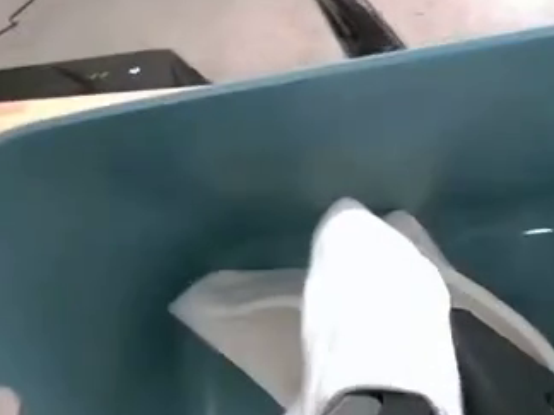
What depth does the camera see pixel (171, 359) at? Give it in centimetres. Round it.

24cm

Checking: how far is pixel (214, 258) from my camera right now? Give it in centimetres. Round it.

23cm

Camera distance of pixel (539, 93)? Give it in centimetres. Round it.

12cm

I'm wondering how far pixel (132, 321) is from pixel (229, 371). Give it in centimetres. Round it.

4cm

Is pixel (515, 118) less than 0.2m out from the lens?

yes

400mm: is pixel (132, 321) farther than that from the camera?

no

